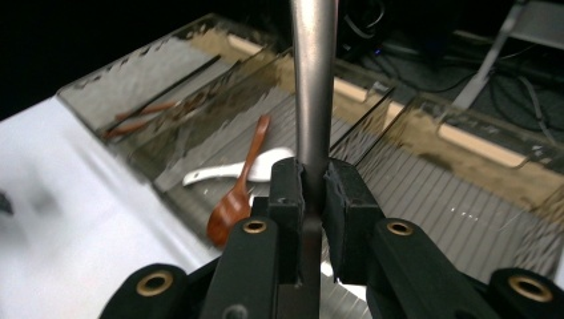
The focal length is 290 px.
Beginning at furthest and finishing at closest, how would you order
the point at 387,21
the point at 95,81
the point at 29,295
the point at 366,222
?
1. the point at 387,21
2. the point at 95,81
3. the point at 29,295
4. the point at 366,222

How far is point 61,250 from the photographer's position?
0.313 m

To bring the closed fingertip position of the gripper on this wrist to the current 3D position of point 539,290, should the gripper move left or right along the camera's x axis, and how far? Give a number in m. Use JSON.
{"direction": "right", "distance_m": 0.042}

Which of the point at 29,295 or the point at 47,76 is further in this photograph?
the point at 47,76

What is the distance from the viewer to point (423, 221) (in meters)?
0.298

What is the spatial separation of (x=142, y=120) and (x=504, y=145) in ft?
1.504

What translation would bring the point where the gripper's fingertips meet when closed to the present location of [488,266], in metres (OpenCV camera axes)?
(0.183, 0.090, 0.152)

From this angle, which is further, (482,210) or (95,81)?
(95,81)

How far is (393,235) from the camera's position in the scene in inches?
2.61

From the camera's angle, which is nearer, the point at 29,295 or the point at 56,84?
the point at 29,295

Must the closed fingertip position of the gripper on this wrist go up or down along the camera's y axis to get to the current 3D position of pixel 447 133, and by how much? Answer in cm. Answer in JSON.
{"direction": "up", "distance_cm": 3.8}

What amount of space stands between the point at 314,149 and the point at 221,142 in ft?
1.050

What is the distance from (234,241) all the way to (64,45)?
0.649m

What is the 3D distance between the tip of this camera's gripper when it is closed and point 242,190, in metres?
0.215

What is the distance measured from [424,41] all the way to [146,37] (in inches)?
52.42

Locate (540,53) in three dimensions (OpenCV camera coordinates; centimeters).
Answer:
(133.0, -54.8, 147.0)

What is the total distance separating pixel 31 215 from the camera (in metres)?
0.346

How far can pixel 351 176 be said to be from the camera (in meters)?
0.088

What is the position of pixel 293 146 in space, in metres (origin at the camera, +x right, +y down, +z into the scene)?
(0.016, -0.018, 0.378)

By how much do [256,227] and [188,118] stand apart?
12.13 inches

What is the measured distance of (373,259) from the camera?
0.071 meters

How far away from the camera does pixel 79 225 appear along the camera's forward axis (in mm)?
331

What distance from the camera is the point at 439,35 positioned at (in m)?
1.294

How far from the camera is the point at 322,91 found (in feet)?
0.263

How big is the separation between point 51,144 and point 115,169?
13.2cm

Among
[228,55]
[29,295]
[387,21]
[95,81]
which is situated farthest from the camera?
[387,21]

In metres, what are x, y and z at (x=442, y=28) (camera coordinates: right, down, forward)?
(0.712, -0.584, 1.264)
